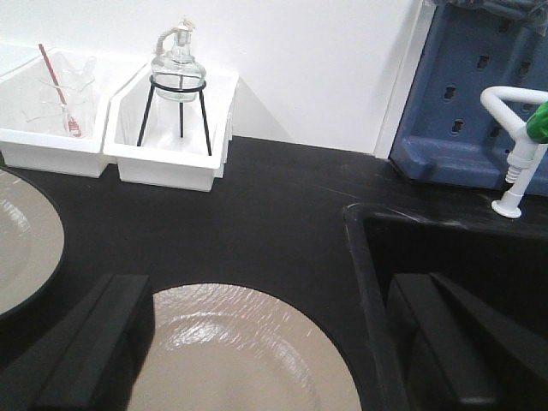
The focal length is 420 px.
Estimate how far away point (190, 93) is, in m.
0.606
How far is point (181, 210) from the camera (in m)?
0.569
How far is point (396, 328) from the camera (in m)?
0.104
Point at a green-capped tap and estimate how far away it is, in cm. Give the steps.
Pixel: (537, 123)
Edge pixels: (537, 110), (537, 142)
Size in pixels = 142 - 110 = 32 px
Actual size ≈ 3.4 cm
Distance = focal length * actual size / size in pixels = 420 * 3.4 / 32 = 44.6 cm
